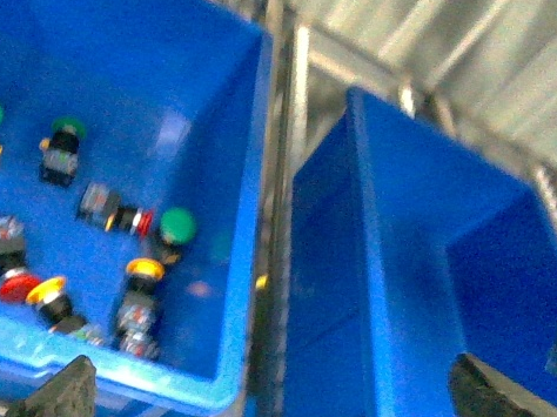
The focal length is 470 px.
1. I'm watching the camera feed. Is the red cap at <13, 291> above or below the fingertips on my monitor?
above
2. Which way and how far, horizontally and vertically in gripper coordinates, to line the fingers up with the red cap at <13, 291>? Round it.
left: 18 centimeters / down: 14 centimeters
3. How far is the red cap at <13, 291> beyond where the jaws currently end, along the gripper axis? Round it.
25 centimeters
